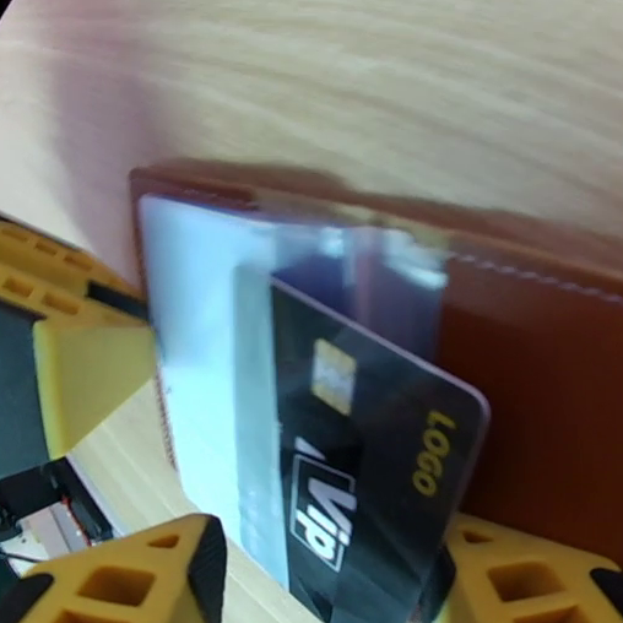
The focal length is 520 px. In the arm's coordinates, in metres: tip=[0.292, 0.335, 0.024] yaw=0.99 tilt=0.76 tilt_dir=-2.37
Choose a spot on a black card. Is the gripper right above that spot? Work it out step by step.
Black card: pixel (359, 447)
Going straight down, the gripper lands at: (331, 533)
Error right in the image ≈ 0.006 m
Error up in the image ≈ 0.024 m
Image right, in the arm's axes = (cos(yaw), sin(yaw)) = (cos(0.99), sin(0.99)) = (0.549, 0.836)
Image up, in the arm's axes = (-sin(yaw), cos(yaw)) = (-0.836, 0.549)
Move = error right × image right + error up × image up = 0.006 × (0.549, 0.836) + 0.024 × (-0.836, 0.549) = (-0.017, 0.018) m
New position = tip + move = (0.292, 0.335) + (-0.017, 0.018) = (0.275, 0.353) m
Distance to move = √((-0.017)² + 0.018²) = 0.025 m
Lined up (within 0.02 m)? 0.025 ≥ 0.02, so no
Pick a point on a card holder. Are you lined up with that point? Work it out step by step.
Card holder: pixel (603, 408)
Going straight down, the gripper lands at: (331, 533)
Error right in the image ≈ 0.039 m
Error up in the image ≈ 0.037 m
Image right, in the arm's axes = (cos(yaw), sin(yaw)) = (cos(0.99), sin(0.99)) = (0.549, 0.836)
Image up, in the arm's axes = (-sin(yaw), cos(yaw)) = (-0.836, 0.549)
Move = error right × image right + error up × image up = 0.039 × (0.549, 0.836) + 0.037 × (-0.836, 0.549) = (-0.010, 0.053) m
New position = tip + move = (0.292, 0.335) + (-0.010, 0.053) = (0.282, 0.388) m
Distance to move = √((-0.010)² + 0.053²) = 0.054 m
Lined up (within 0.02 m)? 0.054 ≥ 0.02, so no
